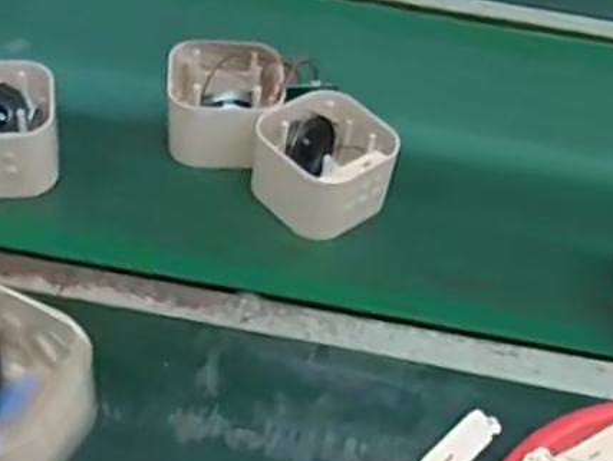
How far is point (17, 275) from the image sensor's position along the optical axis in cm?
55.5

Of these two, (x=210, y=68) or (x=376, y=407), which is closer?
(x=376, y=407)

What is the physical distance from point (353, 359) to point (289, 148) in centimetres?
17.0

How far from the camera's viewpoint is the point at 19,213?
637 mm

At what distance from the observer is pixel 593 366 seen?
0.562 m

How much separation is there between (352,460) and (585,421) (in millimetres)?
137

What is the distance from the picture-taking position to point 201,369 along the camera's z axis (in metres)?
0.519

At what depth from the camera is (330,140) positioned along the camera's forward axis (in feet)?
2.137

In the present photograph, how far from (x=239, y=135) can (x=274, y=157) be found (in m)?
0.032

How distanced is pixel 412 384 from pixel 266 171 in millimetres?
191

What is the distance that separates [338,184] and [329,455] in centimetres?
19.0

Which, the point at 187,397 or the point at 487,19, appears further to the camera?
the point at 487,19

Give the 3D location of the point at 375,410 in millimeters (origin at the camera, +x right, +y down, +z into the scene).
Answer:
(41, 108, 515)

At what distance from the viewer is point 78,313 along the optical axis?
0.536 meters

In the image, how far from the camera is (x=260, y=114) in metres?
0.613

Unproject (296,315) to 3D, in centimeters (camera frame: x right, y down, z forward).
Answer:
(-0.7, 5.6, 56.1)

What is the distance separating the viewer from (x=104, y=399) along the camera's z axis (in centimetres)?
49.5

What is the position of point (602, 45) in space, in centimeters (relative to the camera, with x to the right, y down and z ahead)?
(28.1, -17.6, 81.4)

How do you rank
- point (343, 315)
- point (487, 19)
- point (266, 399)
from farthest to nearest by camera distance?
point (487, 19) > point (343, 315) > point (266, 399)

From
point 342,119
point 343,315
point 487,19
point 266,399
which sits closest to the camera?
point 266,399

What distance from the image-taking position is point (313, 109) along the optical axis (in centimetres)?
63.0

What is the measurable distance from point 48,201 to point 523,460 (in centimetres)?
39.2

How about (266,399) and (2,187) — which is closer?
(266,399)
